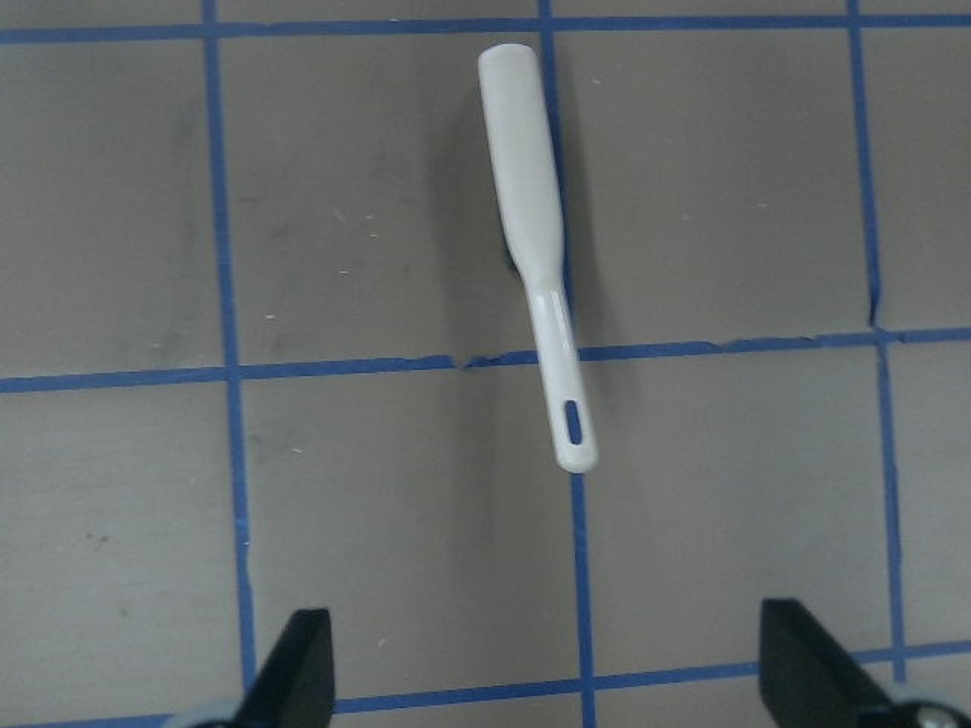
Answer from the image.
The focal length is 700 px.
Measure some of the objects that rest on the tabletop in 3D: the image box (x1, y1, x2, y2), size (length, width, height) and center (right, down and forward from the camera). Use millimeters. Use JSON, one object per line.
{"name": "white plastic spatula", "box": [478, 44, 598, 473], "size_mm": [266, 39, 88], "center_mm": [32, -69, 459]}

